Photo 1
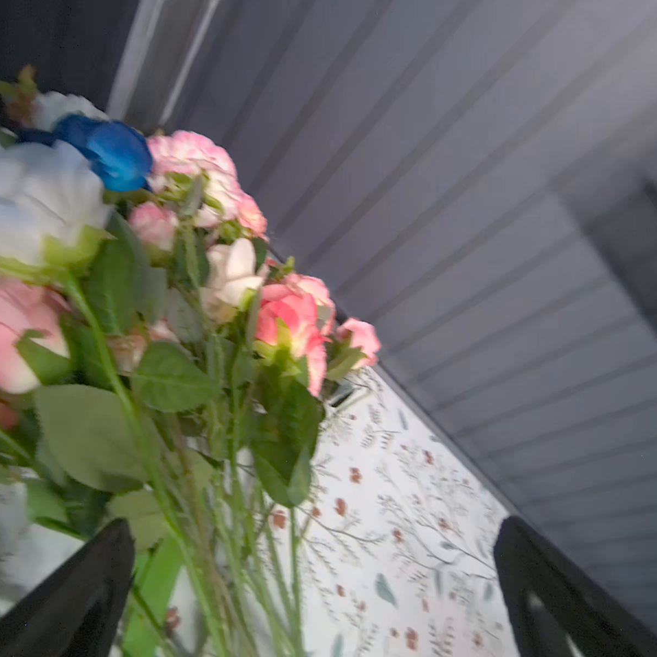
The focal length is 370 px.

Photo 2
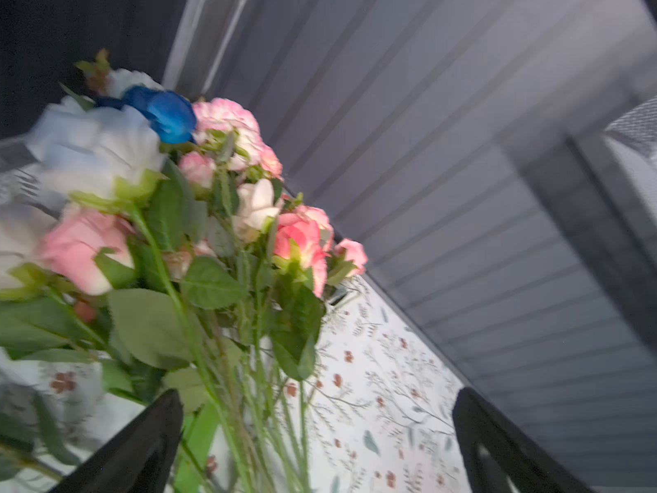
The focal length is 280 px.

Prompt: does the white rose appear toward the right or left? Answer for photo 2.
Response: left

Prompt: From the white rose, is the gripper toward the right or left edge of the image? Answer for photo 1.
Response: right

